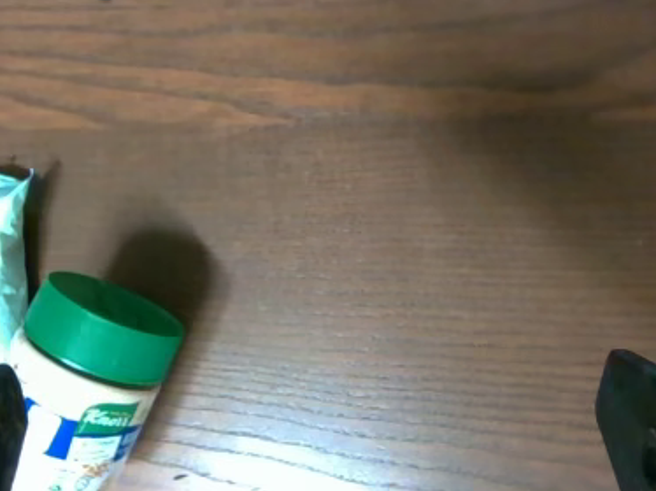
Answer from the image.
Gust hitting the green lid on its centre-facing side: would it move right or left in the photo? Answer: Left
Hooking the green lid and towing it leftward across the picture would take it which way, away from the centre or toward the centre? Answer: Away from the centre
